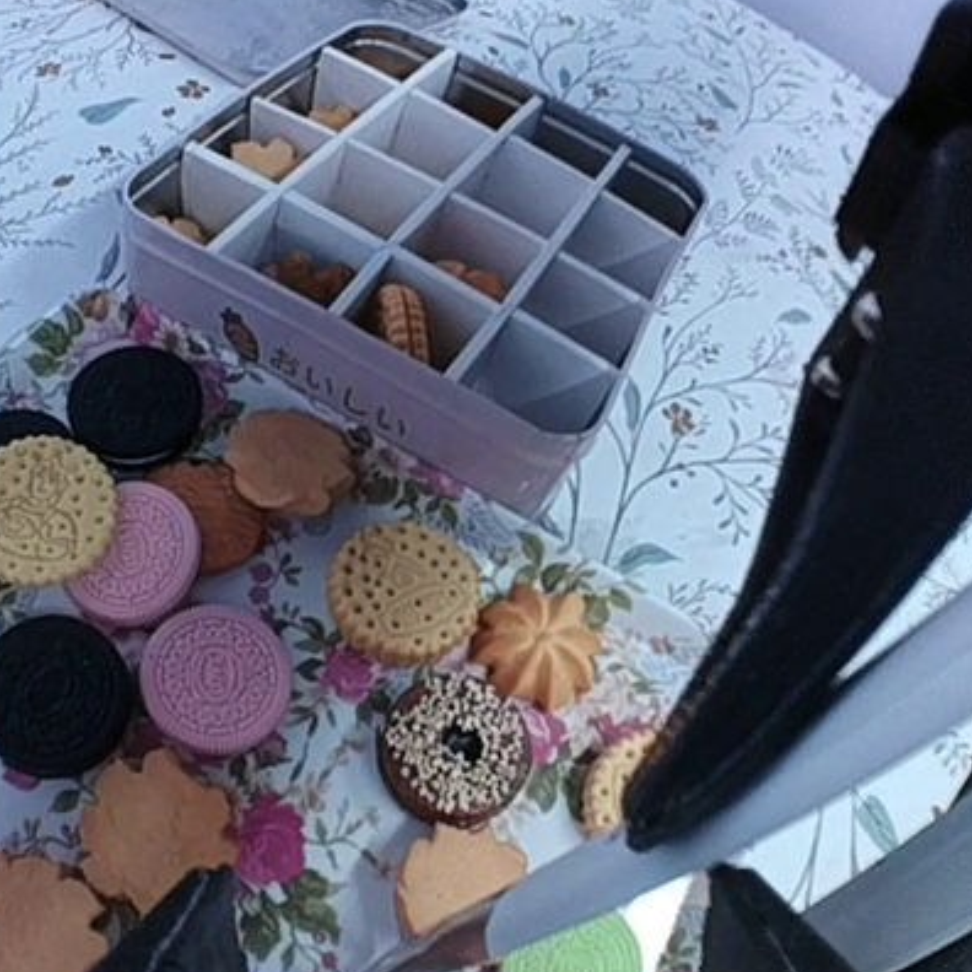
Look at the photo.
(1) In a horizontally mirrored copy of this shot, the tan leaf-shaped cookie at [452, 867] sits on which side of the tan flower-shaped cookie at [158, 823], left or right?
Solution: Left
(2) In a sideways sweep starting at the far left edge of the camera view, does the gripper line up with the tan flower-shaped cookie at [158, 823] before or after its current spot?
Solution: Before
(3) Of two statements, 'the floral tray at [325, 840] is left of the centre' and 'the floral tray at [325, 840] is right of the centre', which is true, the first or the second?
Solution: The first
